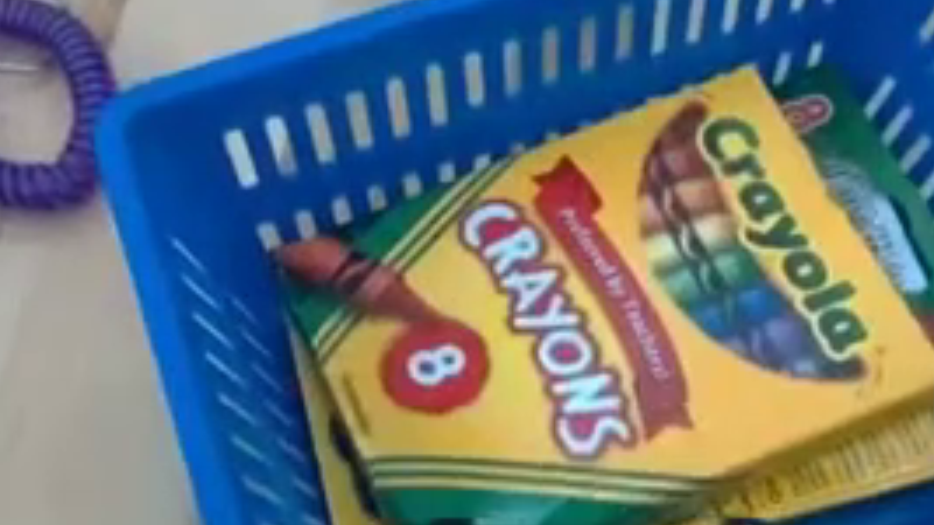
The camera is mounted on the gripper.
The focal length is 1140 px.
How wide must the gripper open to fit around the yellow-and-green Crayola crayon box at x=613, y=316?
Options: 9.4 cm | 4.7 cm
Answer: 9.4 cm
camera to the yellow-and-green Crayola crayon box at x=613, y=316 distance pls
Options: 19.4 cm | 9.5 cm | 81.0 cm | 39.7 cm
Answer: 19.4 cm
